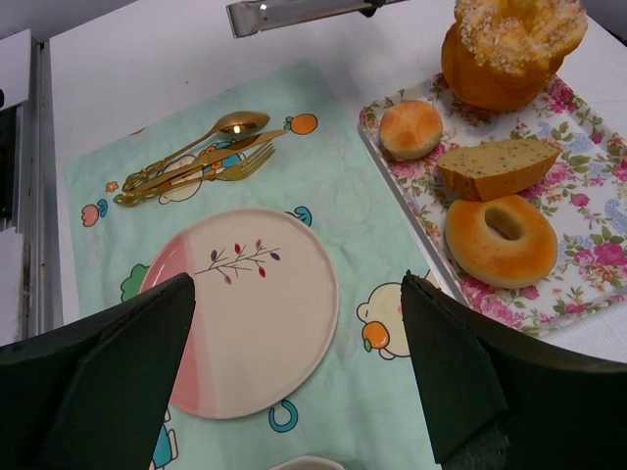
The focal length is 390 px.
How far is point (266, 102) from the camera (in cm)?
49.2
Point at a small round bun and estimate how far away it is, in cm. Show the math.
Position in the image: (409, 129)
Endpoints: (379, 130), (442, 130)
Apparent size = 442 - 379 = 63 px
Real size ~ 6.4 cm
Depth = focal length * real size / apparent size = 390 * 6.4 / 63 = 39.6 cm
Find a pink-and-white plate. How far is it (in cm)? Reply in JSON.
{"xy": [250, 308], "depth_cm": 37.3}
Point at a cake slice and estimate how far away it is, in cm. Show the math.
Position in the image: (498, 166)
Endpoints: (443, 180), (557, 156)
Apparent size = sqrt((557 - 443)**2 + (180 - 156)**2) = 116 px
Real size ~ 10.2 cm
Depth = focal length * real size / apparent size = 390 * 10.2 / 116 = 34.3 cm
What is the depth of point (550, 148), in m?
0.353
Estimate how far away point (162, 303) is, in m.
0.115
